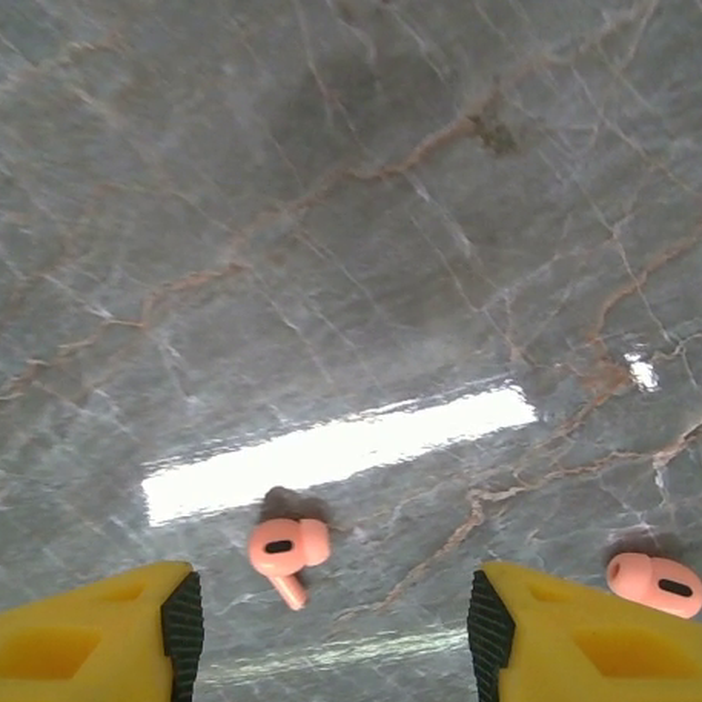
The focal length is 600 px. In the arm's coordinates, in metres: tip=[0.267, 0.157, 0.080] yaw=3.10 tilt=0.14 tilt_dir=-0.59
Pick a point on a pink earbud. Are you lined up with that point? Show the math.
Pink earbud: at (284, 546)
Where the gripper would land: (365, 406)
Error right in the picture ≈ -0.021 m
Error up in the picture ≈ -0.036 m
Picture right, in the arm's axes = (cos(yaw), sin(yaw)) = (cos(3.10), sin(3.10)) = (-0.999, 0.042)
Picture up, in the arm's axes = (-sin(yaw), cos(yaw)) = (-0.042, -0.999)
Move = error right × picture right + error up × picture up = -0.021 × (-0.999, 0.042) + (-0.036) × (-0.042, -0.999) = (0.022, 0.035) m
Goal = tip + move = (0.267, 0.157) + (0.022, 0.035) = (0.289, 0.192) m
Length of the move = √(0.022² + 0.035²) = 0.041 m
Lined up (within 0.02 m)? 0.041 ≥ 0.02, so no
